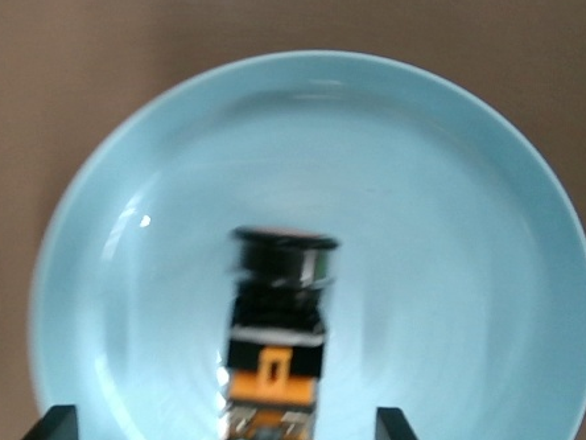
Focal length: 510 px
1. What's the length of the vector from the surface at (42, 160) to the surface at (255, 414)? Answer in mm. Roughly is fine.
~115 millimetres.
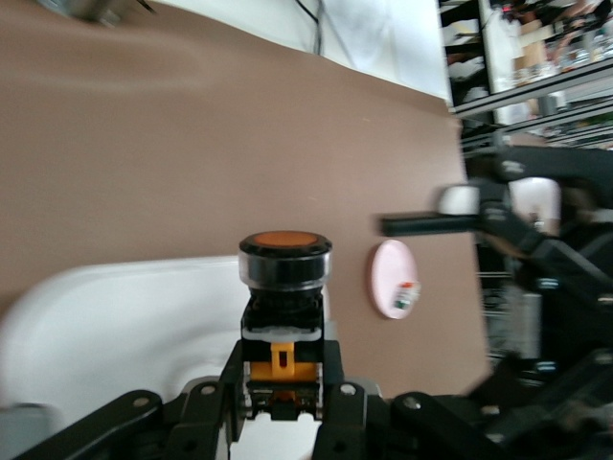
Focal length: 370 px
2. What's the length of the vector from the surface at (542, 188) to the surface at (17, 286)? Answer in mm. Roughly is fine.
~446 millimetres.
